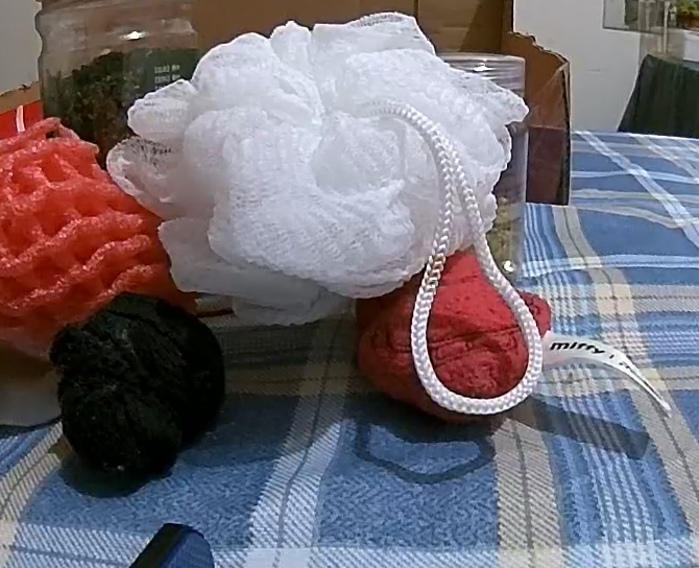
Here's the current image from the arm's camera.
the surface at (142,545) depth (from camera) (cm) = 11.6
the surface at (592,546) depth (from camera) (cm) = 10.7
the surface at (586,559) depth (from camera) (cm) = 10.4
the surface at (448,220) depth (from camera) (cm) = 12.6
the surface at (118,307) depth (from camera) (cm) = 14.1
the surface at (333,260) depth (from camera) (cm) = 11.9
